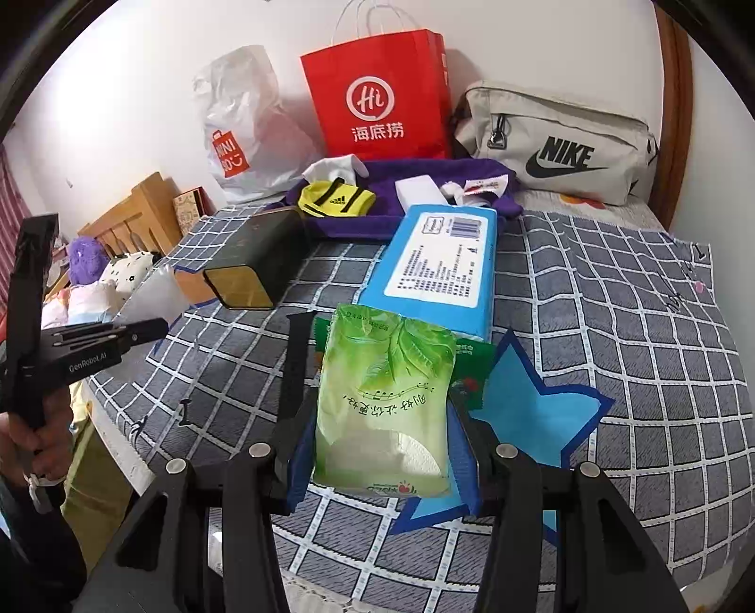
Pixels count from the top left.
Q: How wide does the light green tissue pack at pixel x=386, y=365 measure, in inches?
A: 1.8 inches.
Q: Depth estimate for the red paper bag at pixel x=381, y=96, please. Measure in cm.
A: 37.5 centimeters.
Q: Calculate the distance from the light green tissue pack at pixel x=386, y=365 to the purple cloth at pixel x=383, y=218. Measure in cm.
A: 24.3 centimeters.
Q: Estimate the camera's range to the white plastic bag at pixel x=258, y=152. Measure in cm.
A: 42.8 centimeters.
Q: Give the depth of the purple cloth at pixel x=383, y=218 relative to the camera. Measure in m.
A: 0.315 meters.
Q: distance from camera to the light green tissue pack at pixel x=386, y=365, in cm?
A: 11.1 centimeters.
